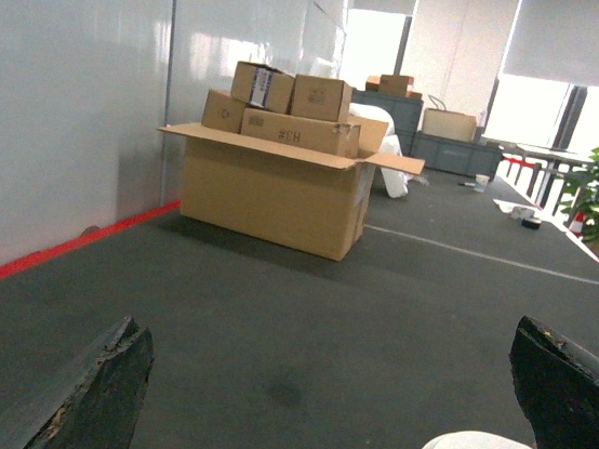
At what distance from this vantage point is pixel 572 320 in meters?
0.963

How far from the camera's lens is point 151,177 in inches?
46.69

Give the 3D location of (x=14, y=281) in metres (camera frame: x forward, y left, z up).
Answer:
(0.731, 0.490, -0.099)

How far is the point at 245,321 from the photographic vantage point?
0.737m

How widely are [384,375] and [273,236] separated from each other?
526mm

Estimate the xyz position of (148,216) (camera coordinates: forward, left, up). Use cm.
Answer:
(115.5, 40.4, 2.0)

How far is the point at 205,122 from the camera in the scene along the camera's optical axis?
3.719 feet

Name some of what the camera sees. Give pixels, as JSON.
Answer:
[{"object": "large brown cardboard carton", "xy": [277, 184]}]

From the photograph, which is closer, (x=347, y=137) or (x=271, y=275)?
(x=271, y=275)

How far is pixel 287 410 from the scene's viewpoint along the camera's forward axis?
548 millimetres

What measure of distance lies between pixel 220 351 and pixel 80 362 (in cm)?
59.8

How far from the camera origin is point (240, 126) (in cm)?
111.0

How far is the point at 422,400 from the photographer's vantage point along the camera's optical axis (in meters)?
0.614

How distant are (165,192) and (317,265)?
533mm

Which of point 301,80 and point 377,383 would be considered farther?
point 301,80

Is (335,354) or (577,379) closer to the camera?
(577,379)

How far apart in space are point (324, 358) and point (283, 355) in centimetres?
6.5

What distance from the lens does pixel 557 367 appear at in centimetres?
8.4
